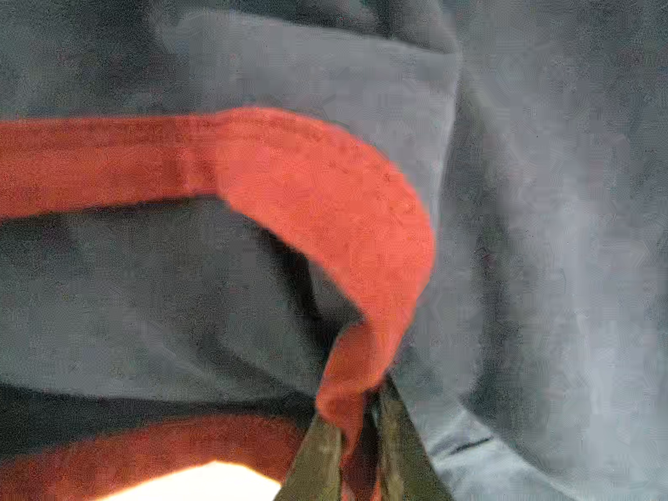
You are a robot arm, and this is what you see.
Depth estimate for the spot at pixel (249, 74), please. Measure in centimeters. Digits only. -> 6.4
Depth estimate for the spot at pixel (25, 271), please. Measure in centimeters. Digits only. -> 8.0
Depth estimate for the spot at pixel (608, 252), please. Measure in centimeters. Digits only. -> 7.4
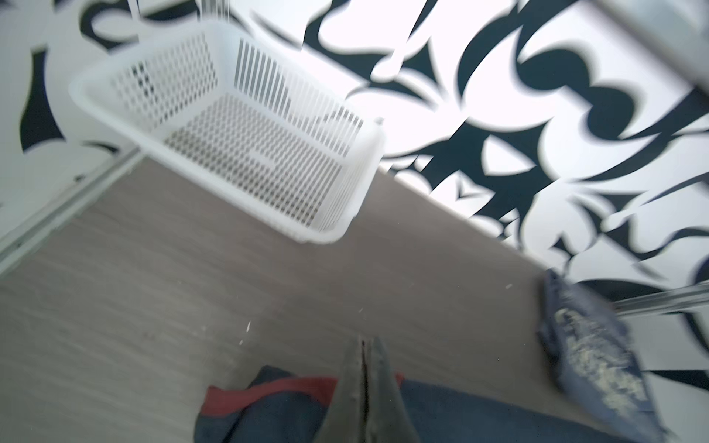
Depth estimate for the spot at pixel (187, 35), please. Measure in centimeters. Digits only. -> 37.6
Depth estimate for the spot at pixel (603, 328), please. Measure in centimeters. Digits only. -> 56.8
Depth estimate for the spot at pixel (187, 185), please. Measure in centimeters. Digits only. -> 37.8
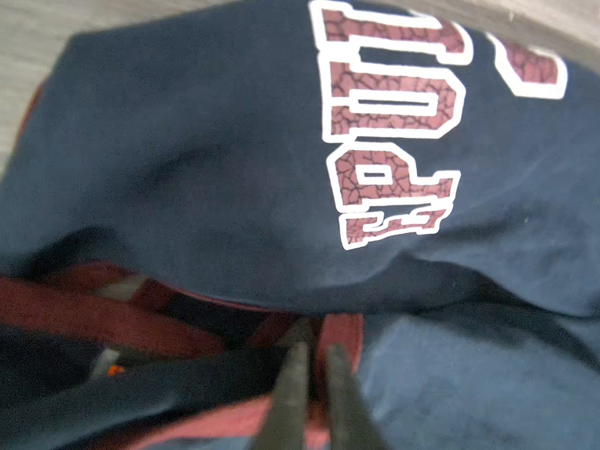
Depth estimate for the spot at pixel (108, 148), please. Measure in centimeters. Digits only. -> 7.8
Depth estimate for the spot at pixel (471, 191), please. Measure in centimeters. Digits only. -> 10.3
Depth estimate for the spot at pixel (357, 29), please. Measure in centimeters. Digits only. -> 8.0
